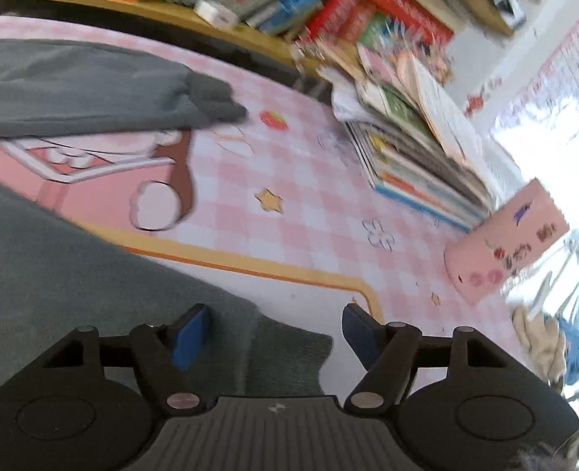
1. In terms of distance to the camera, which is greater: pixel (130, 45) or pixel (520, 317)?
pixel (520, 317)
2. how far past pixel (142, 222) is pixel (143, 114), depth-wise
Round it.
5 cm
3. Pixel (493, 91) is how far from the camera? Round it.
46 cm
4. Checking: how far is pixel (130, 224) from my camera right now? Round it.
18 cm
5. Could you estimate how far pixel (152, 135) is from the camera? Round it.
24 cm
